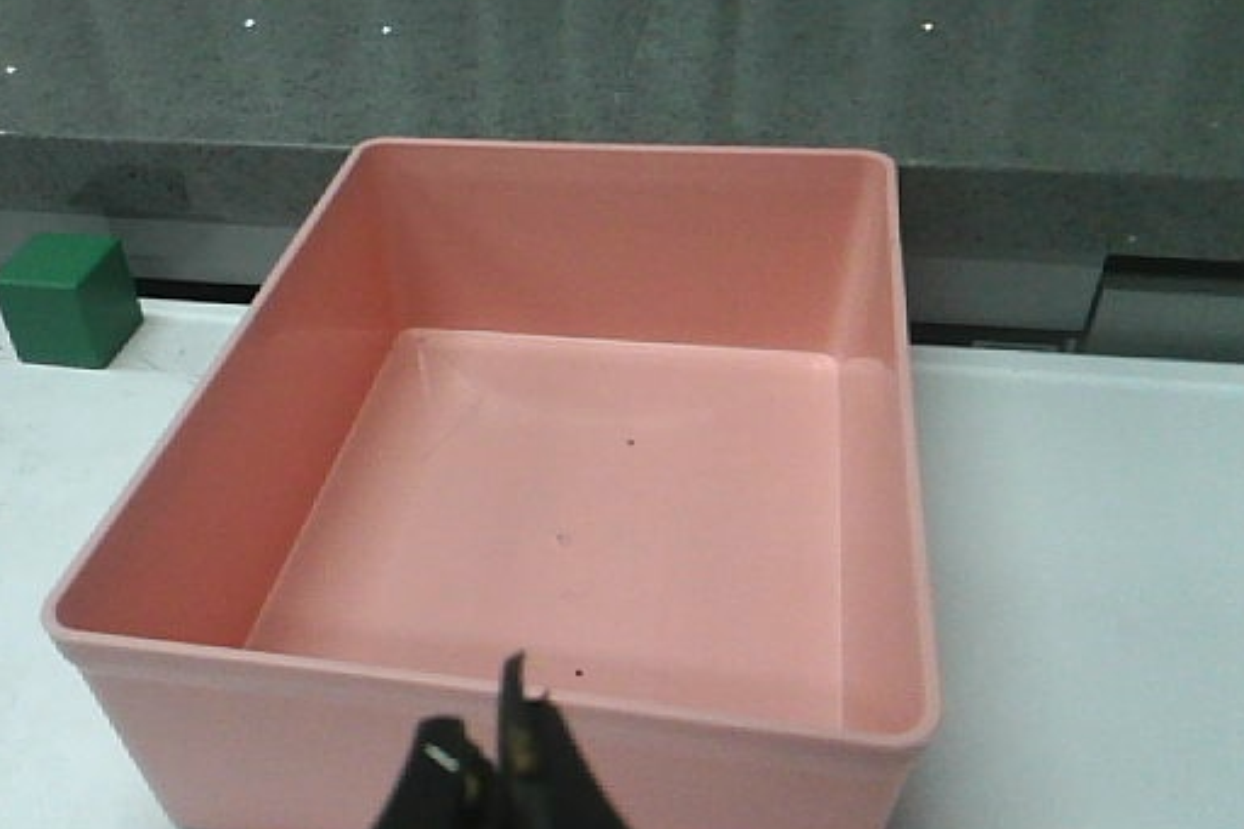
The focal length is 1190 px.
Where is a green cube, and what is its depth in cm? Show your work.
Position in the image: (66, 297)
Edge pixels: (47, 235), (86, 366)
Size in pixels = √((86 - 47)² + (366 - 235)²) = 137 px
True size ≈ 7.1 cm
Depth = focal length × true size / size in pixels = 1190 × 7.1 / 137 = 61.7 cm
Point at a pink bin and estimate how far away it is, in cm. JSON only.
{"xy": [562, 402], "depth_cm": 56.0}
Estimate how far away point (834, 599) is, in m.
0.455
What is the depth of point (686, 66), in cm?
62.7
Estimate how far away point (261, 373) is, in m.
0.456
